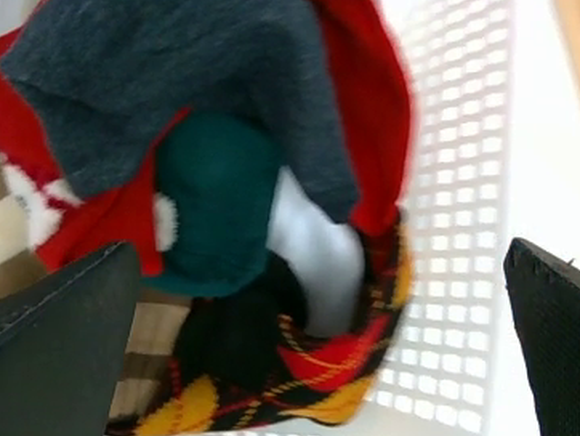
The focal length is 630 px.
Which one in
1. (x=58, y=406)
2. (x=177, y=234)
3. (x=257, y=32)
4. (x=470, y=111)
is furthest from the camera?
(x=470, y=111)

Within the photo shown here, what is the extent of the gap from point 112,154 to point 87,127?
2.1 cm

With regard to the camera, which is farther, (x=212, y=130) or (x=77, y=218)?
(x=212, y=130)

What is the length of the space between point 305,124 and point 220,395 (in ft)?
0.414

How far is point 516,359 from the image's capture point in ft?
0.803

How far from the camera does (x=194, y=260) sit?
10.12 inches

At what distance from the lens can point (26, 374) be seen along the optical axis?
99mm

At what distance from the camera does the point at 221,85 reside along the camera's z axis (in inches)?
9.69

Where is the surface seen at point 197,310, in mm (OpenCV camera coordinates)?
(-39, 39, 271)

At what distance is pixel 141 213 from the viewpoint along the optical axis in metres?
0.243

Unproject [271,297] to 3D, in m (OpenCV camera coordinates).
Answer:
(-0.008, 0.033, 0.269)

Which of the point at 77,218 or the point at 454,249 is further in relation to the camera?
the point at 454,249

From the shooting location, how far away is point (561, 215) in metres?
0.377

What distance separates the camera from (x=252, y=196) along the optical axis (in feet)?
0.881

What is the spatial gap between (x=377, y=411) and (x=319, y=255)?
7.9 cm

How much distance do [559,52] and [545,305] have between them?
0.324 m

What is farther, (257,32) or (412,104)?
(412,104)

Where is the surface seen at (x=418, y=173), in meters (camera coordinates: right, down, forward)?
(0.064, -0.022, 0.306)

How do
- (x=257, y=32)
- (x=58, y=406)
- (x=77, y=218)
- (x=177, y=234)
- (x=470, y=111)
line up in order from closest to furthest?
(x=58, y=406) → (x=257, y=32) → (x=77, y=218) → (x=177, y=234) → (x=470, y=111)

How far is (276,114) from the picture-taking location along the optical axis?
0.763ft

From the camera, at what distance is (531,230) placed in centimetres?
37.0

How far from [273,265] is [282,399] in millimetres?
59
